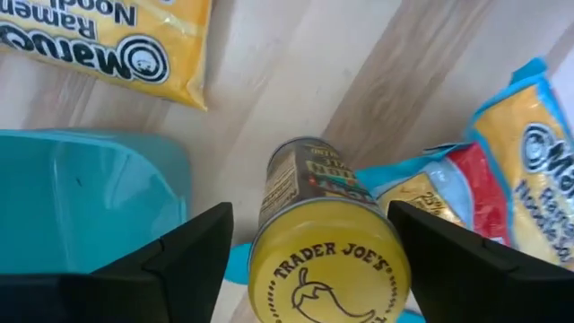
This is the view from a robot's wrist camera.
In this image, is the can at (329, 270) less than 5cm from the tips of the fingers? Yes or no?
yes
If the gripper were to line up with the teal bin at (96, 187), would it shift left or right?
That's left.
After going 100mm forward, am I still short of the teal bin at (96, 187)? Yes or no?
no
